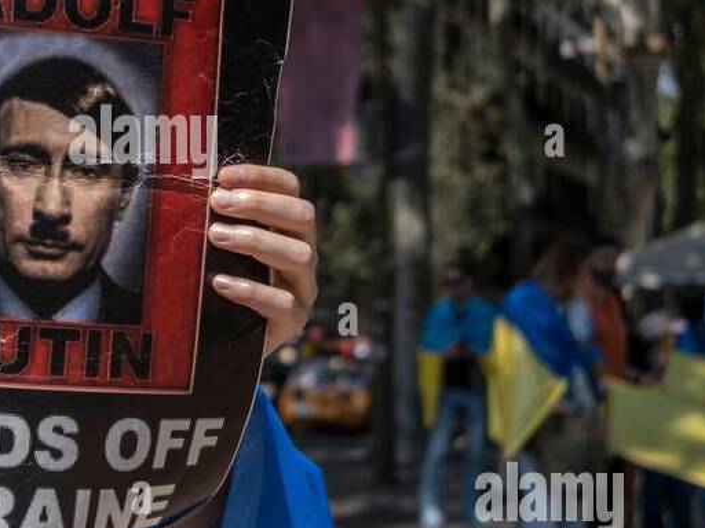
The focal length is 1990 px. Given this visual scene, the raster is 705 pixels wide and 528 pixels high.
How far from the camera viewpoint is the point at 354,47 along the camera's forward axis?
15905 mm

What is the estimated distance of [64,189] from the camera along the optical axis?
1594mm

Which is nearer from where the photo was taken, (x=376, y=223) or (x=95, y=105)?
(x=95, y=105)

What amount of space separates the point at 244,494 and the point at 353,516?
567 inches

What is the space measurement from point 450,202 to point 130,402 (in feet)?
156

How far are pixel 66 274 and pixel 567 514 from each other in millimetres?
9509

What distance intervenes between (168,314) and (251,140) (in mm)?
162

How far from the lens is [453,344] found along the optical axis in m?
15.6

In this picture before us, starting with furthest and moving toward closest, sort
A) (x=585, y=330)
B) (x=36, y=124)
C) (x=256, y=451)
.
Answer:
(x=585, y=330)
(x=256, y=451)
(x=36, y=124)

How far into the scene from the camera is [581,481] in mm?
11209

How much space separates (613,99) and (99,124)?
25226mm

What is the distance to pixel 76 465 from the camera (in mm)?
1611

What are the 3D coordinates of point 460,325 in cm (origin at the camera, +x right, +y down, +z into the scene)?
(83, 47, 1569)

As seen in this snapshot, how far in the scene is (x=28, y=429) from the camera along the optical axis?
5.22ft

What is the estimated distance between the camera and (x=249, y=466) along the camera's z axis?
2046 millimetres

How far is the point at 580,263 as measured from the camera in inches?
451

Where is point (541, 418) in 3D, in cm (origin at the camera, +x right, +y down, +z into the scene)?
(100, 82, 1075)

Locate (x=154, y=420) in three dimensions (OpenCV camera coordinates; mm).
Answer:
(-162, 129, 1637)

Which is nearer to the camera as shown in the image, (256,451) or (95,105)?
(95,105)

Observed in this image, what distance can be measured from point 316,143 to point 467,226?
34.3 m

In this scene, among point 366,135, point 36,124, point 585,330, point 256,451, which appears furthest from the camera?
point 366,135

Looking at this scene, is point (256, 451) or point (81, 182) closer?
point (81, 182)

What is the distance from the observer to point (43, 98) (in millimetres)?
1584
